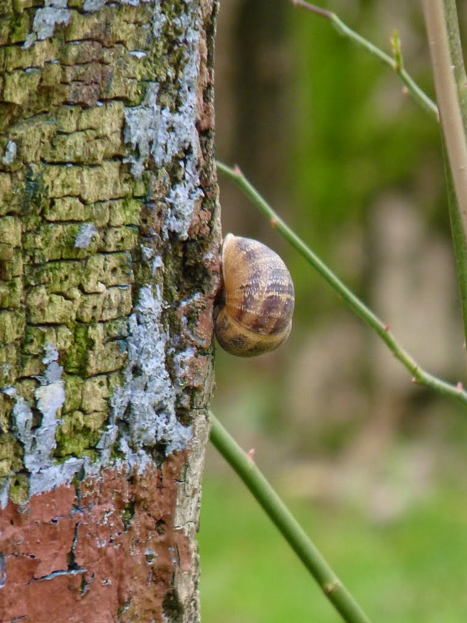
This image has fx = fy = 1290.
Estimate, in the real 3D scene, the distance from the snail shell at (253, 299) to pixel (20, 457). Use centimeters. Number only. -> 7.5
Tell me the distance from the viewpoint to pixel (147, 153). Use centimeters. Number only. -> 30.5
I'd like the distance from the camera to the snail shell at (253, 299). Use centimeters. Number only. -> 33.4
